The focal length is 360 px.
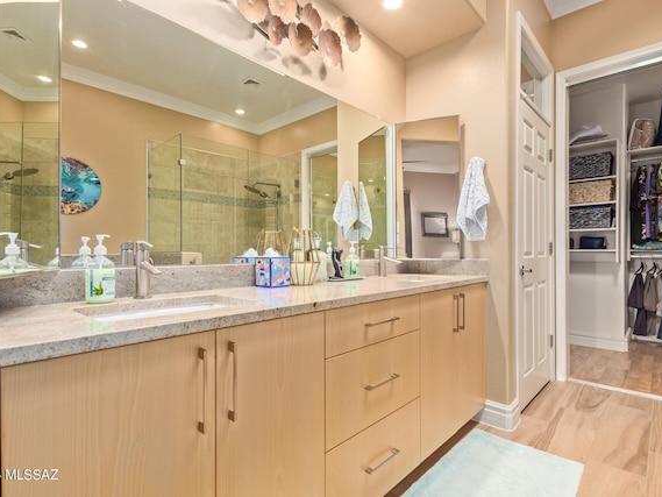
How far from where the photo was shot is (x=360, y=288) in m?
1.56

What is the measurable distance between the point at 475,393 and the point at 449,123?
1.67 metres

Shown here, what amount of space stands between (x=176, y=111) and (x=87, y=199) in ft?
1.61

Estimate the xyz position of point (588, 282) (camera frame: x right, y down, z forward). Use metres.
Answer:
(2.72, 0.36, 3.85)

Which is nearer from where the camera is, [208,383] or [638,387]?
[208,383]

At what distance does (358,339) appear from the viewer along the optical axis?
1280 mm

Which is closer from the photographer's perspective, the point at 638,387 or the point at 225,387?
the point at 225,387

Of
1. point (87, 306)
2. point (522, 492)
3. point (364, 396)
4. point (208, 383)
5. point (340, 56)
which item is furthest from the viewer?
point (340, 56)

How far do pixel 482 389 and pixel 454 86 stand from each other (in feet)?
6.26

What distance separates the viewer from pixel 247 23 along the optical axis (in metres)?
1.64

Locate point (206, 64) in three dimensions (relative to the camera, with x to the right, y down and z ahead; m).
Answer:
(-0.52, -0.77, 1.52)

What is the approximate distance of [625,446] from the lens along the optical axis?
1905mm

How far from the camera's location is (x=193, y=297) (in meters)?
1.31

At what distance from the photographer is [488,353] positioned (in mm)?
2197

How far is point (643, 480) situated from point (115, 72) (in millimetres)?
2757

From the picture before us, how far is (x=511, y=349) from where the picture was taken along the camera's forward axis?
2160 mm

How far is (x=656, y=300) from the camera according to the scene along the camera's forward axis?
11.7 ft

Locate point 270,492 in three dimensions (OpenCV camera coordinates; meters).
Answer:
(-0.16, 0.67, 0.99)

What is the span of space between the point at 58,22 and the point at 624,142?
4.51 metres

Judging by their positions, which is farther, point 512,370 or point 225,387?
point 512,370

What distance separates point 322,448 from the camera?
3.76 ft

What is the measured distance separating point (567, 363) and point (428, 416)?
6.12ft

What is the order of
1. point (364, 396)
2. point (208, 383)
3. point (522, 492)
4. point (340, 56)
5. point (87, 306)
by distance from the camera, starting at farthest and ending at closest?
point (340, 56)
point (522, 492)
point (364, 396)
point (87, 306)
point (208, 383)
